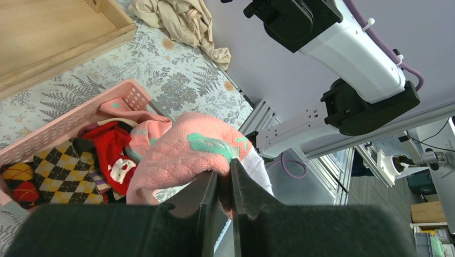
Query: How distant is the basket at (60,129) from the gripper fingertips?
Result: 0.406 meters.
